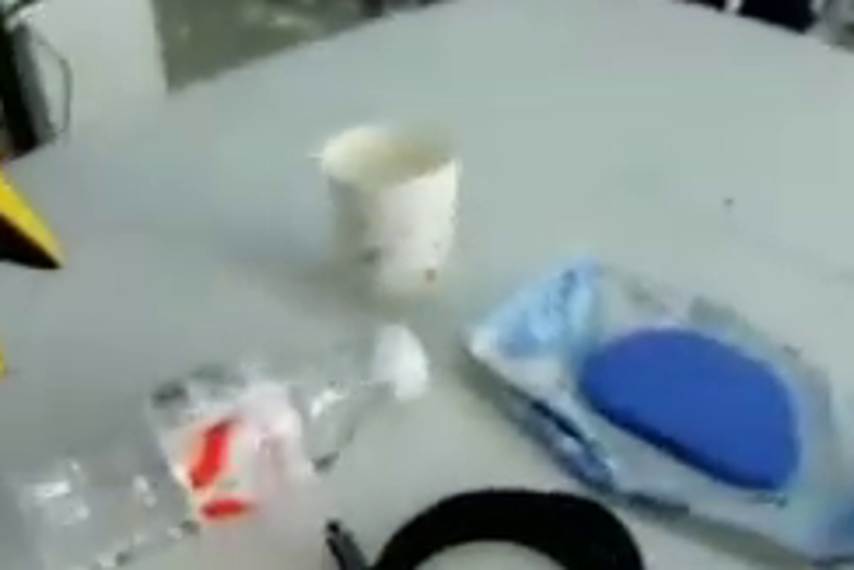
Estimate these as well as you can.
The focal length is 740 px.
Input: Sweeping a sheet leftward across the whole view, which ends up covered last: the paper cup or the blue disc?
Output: the paper cup
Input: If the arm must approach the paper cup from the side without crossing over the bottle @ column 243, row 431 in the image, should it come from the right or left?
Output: right
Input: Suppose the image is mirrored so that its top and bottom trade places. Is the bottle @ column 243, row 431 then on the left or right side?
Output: left
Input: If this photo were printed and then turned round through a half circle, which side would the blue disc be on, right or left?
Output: left
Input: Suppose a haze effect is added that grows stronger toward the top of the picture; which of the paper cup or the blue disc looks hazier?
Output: the paper cup
